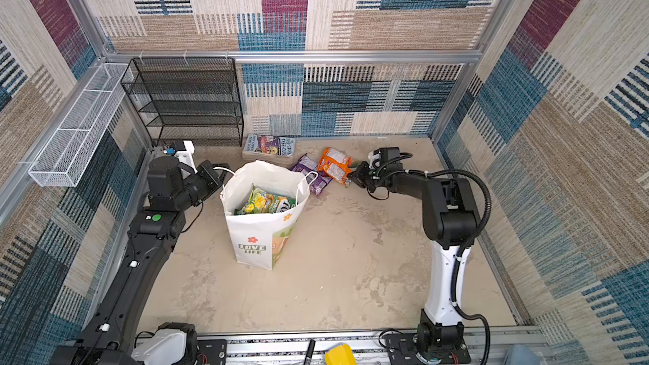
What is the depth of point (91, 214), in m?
0.885
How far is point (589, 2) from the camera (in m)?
0.639
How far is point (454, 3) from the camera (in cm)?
87.8
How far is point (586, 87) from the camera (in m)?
0.648
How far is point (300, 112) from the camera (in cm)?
119.6
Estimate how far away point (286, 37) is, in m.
0.947
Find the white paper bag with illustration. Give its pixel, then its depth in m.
(265, 203), 0.847 m
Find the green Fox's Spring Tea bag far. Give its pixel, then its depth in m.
(258, 201), 0.843 m
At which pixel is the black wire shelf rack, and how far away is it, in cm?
(168, 89), 107.2 cm
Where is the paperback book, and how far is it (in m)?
(273, 145), 1.196 m
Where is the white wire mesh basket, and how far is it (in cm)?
(95, 102), 86.1 cm
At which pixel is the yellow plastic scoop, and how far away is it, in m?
(342, 363), 0.733 m
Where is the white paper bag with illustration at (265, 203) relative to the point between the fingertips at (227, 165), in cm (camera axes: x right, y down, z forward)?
9.2, 10.9, 8.6
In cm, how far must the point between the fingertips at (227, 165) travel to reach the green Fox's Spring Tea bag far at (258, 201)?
15.0
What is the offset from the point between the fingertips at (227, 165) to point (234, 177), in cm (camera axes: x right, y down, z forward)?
1.5, 3.2, 2.6
